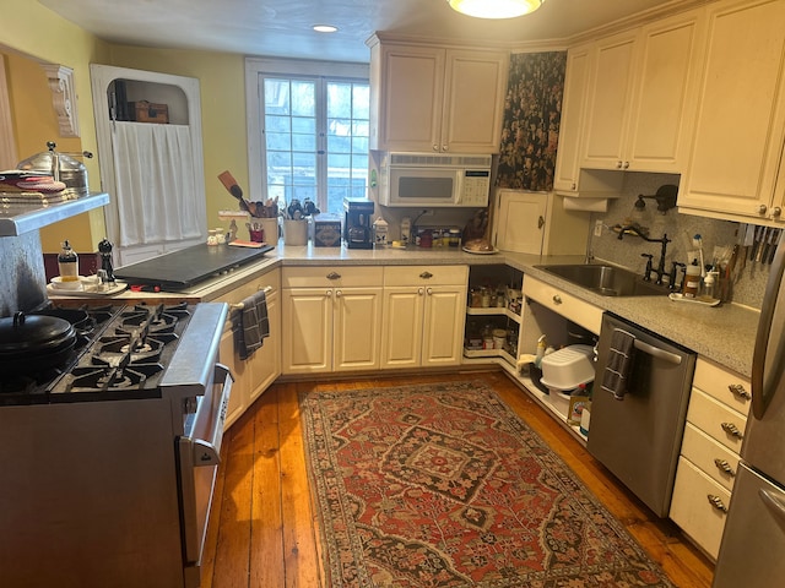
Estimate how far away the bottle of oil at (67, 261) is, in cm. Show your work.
Edge pixels: (67, 240), (68, 282)
Actual span ≈ 18.5 cm
Apparent span = √((68 − 67)² + (282 − 240)²) = 42 px
Focal length ≈ 530 px
Depth = focal length × actual span / apparent span = 530 × 18.5 / 42 = 233.5 cm
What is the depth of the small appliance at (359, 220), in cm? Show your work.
Edge pixels: (359, 198), (359, 248)
Actual span ≈ 35.7 cm
Apparent span = 248 − 198 = 50 px
Depth = focal length × actual span / apparent span = 530 × 35.7 / 50 = 378.4 cm
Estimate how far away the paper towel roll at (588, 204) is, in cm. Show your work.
Edge pixels: (562, 203), (608, 205)
Actual span ≈ 30.0 cm
Apparent span = √((608 − 562)² + (205 − 203)²) = 46 px
Depth = focal length × actual span / apparent span = 530 × 30.0 / 46 = 345.7 cm
